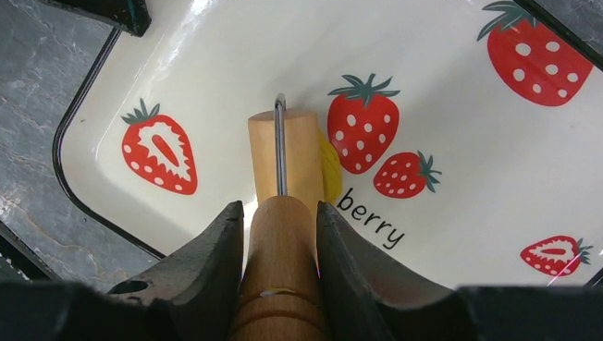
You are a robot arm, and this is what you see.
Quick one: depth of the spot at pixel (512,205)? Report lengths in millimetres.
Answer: About 277 millimetres.
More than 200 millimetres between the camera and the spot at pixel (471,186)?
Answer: Yes.
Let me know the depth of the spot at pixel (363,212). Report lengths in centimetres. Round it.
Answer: About 28 centimetres.
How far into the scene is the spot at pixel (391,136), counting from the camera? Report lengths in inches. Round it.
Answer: About 10 inches.
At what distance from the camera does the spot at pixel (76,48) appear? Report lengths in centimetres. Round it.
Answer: About 25 centimetres.
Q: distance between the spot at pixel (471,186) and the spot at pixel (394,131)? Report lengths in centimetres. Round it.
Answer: About 7 centimetres.
